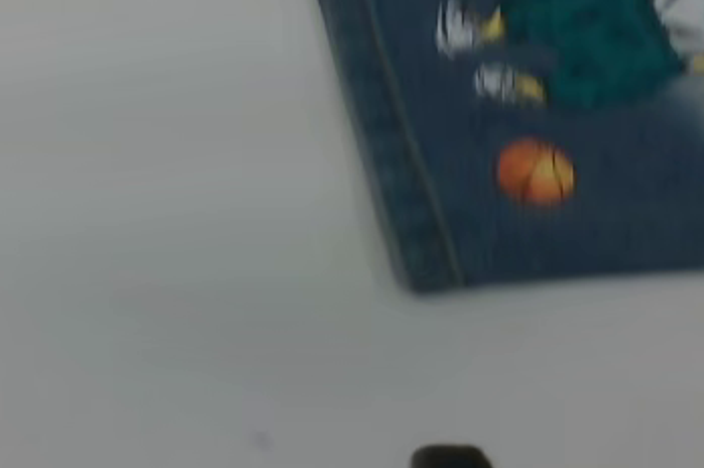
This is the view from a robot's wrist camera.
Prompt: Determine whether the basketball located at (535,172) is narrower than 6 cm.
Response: yes

